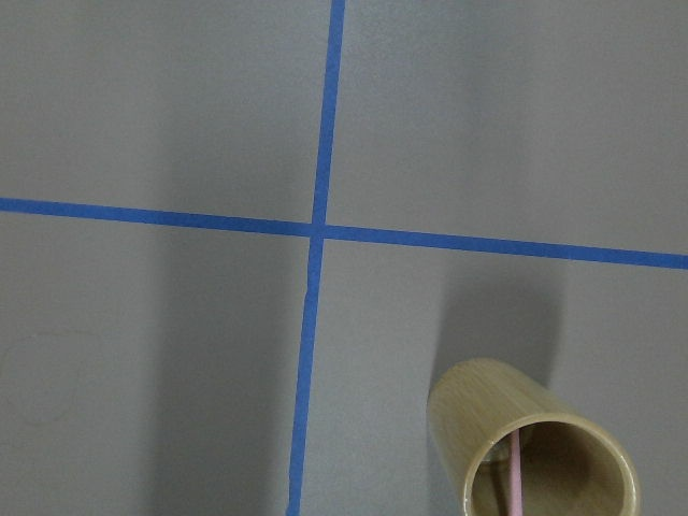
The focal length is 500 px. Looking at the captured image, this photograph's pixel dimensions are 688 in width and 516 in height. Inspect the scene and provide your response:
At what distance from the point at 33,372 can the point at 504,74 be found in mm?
409

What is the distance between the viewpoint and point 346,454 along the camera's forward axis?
0.364 m

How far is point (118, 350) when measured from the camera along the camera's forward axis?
367mm

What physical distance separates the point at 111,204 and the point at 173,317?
0.311ft

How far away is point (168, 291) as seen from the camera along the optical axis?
36.5cm

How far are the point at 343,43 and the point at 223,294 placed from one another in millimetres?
202

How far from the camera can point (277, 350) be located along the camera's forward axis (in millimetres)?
364

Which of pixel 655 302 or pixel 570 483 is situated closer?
pixel 570 483

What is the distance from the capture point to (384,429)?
0.363 m

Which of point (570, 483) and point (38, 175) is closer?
point (570, 483)

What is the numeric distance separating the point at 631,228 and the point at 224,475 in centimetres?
34.6

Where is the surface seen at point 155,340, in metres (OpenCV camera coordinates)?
(-0.140, 0.062, 0.366)

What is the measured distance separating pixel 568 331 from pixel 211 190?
0.278m

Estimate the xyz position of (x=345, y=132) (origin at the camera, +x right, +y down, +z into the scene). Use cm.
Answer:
(0.0, -9.0, 36.0)

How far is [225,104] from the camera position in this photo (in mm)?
361

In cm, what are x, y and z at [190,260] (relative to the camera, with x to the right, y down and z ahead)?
(-11.3, 0.3, 36.4)

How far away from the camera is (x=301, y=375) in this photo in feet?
1.194

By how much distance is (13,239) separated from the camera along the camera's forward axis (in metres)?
0.368

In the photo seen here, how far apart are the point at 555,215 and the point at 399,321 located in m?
0.135

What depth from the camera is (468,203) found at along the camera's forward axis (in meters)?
0.358
